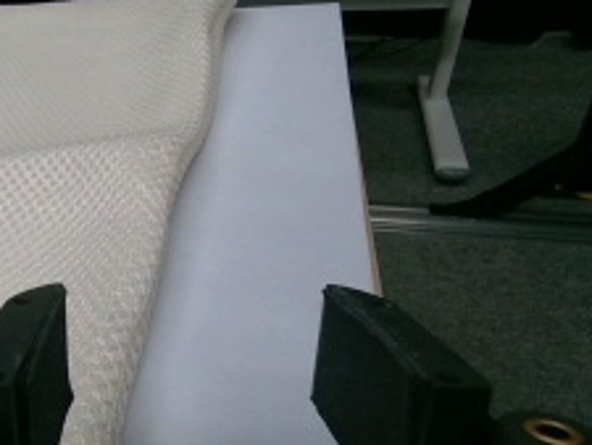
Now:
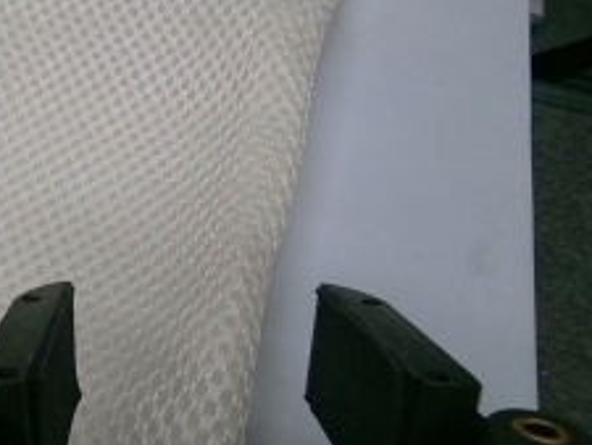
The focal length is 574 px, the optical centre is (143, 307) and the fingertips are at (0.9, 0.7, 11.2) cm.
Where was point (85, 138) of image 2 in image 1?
out of view
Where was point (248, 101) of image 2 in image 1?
[117, 212]
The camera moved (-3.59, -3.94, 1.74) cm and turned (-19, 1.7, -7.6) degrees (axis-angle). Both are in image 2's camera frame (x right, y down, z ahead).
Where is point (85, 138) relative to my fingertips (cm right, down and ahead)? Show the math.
In image 1: out of view, so can't triangulate
Depth: about 16.8 cm
Right of the camera = (x - centre x) * depth / focal length = (85 - 143) * 16.8 / 574 = -1.7 cm
Down from the camera = (y - centre y) * depth / focal length = (138 - 307) * 16.8 / 574 = -4.9 cm
From the fingertips = (right, down, depth) - fingertips = (-1.7, -4.9, 16.8) - (0.9, 0.7, 11.2) = (-2.6, -5.6, 5.6) cm
Between the fingers? no
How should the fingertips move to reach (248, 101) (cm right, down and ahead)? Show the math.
In image 1: (117, 212)
Lens distortion: small
Without the rotation = (117, 212) rotated by (19, -1.7, 7.6) degrees = (124, -7)
Shift in x = 124 - 248 = -124 px
Pixels from centre = 124 - 143 = -19 px
Depth = (focal length * move right - pixels from centre * move ahead) / shift = (574 * (-3.59) - (-19) * 1.74) / (-124) = (-2060.66 - (-33.06)) / (-124) = -2027.6 / (-124) = 16.4 cm
Right of the camera = (x - centre x) * depth / focal length = (248 - 143) * 16.4 / 574 = 3.0 cm
Down from the camera = (y - centre y) * depth / focal length = (101 - 307) * 16.4 / 574 = -5.9 cm
From the fingertips = (right, down, depth) - fingertips = (3.0, -5.9, 16.4) - (0.9, 0.7, 11.2) = (2.1, -6.6, 5.2) cm
Between the fingers? no
